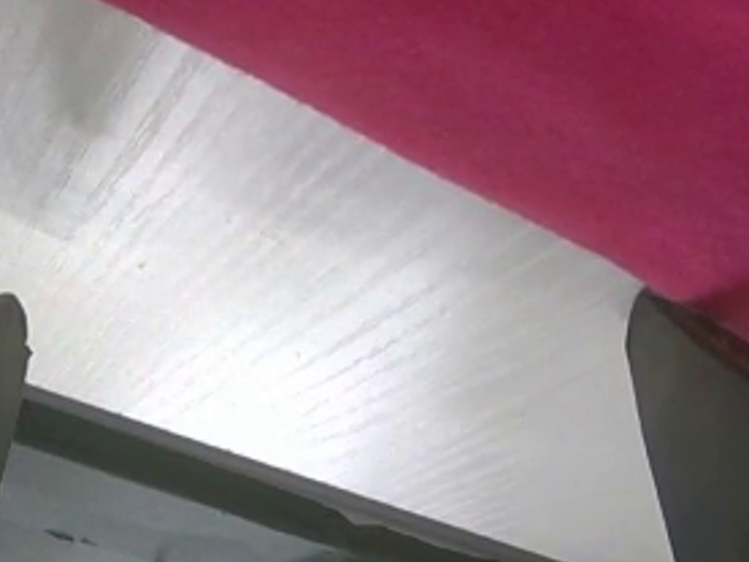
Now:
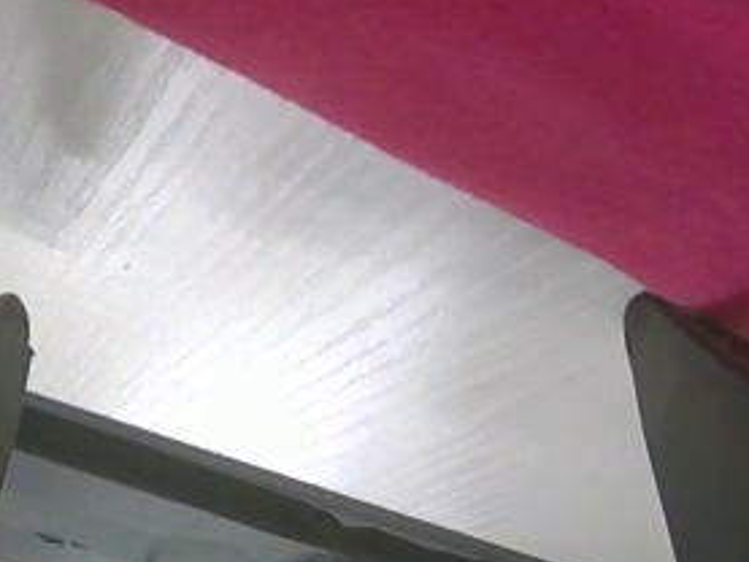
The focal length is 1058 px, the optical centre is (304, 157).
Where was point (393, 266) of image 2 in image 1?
[404, 265]
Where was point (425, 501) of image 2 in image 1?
[432, 499]
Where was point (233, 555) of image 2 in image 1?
[242, 552]
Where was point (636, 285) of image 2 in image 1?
[640, 284]
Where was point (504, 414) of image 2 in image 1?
[511, 412]
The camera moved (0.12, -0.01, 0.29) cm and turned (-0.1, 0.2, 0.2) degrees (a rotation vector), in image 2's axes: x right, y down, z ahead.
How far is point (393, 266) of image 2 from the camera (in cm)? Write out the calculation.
Match in image 1: (404, 265)
Lens distortion: small
With the camera's turn undone = (404, 265) rotated by (0.1, -0.2, -0.2) degrees = (401, 263)
Shift in x = 401 - 393 = 8 px, too small to triangulate
Depth by eye ≈ 14.1 cm
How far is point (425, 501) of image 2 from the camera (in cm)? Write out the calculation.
Match in image 1: (432, 499)
Lens distortion: small
With the camera's turn undone = (432, 499) rotated by (0.1, -0.2, -0.2) degrees = (429, 496)
Shift in y = 496 - 501 = -5 px, too small to triangulate
Depth by eye ≈ 21.7 cm
